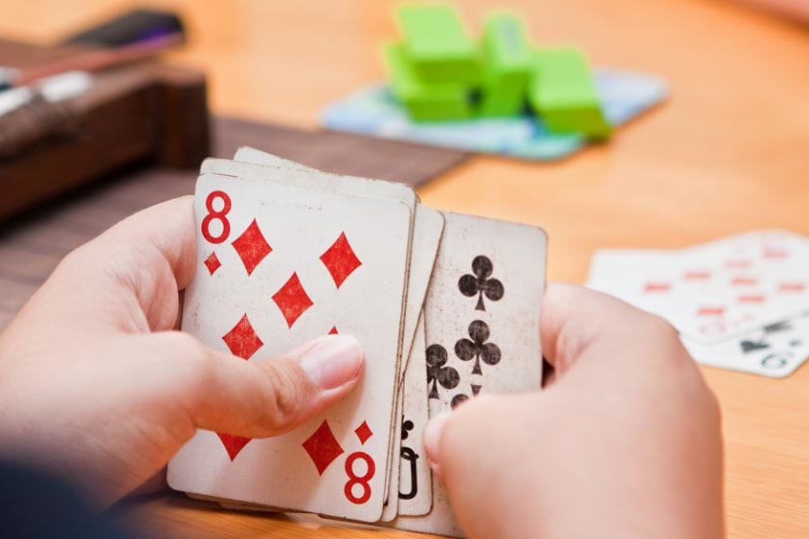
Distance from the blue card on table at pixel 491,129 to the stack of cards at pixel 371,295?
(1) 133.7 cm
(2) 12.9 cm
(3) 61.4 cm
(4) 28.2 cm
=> 4
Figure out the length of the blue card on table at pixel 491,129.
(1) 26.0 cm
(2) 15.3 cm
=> 2
